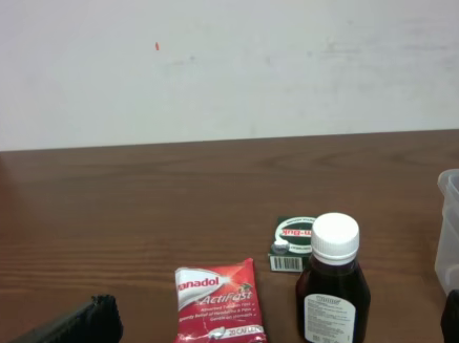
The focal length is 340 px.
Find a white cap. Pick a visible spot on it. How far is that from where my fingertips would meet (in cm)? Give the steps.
Where the fingertips would meet: at (269, 309), depth ≈ 9.5 cm
White cap: at (334, 227), depth ≈ 21.5 cm
Forward = object depth − fingertip depth = 21.5 − 9.5 = 12.0 cm
Right of the fingertips ≈ 4.0 cm
Down from the fingertips ≈ -1.0 cm
Total distance = √(forward² + right² + down²) = √(12.0² + 4.0² + (-1.0)²) = 12.7 cm
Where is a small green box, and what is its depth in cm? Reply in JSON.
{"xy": [289, 253], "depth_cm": 32.4}
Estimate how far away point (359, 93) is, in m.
0.574
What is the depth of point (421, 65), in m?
0.547
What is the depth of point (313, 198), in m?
0.444
